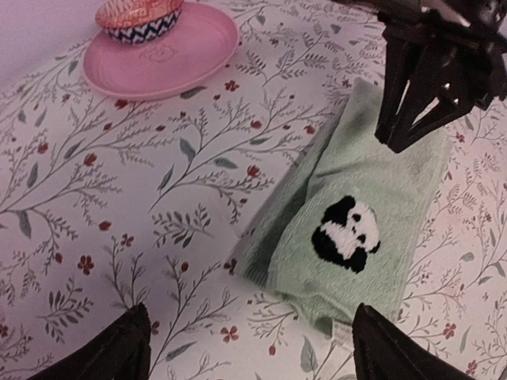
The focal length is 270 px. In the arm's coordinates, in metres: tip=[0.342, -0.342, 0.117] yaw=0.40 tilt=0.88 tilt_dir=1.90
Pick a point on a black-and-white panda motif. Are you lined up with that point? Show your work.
Black-and-white panda motif: pixel (344, 239)
Going straight down, the gripper lands at: (239, 313)
Error right in the picture ≈ 0.080 m
Error up in the picture ≈ 0.053 m
Picture right, in the arm's axes = (cos(yaw), sin(yaw)) = (cos(0.40), sin(0.40)) = (0.921, 0.389)
Picture up, in the arm's axes = (-sin(yaw), cos(yaw)) = (-0.389, 0.921)
Move = error right * picture right + error up * picture up = 0.080 * (0.921, 0.389) + 0.053 * (-0.389, 0.921) = (0.053, 0.080) m
Target = tip + move = (0.342, -0.342) + (0.053, 0.080) = (0.395, -0.262) m
Distance to move = sqrt(0.053^2 + 0.080^2) = 0.096 m
Lined up (within 0.02 m)? 0.096 >= 0.02, so no
